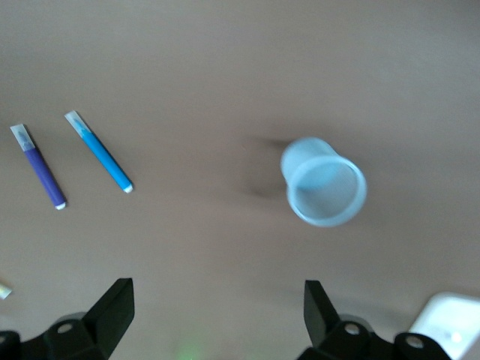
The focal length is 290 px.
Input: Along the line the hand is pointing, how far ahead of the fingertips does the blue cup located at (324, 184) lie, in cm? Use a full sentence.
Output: Counting only the direction the gripper points, the blue cup located at (324, 184) is ahead of the jaw tips by 27.6 centimeters.
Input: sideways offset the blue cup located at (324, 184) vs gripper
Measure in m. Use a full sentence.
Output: Seen from the wrist camera, the blue cup located at (324, 184) is offset from the fingertips by 0.137 meters right.
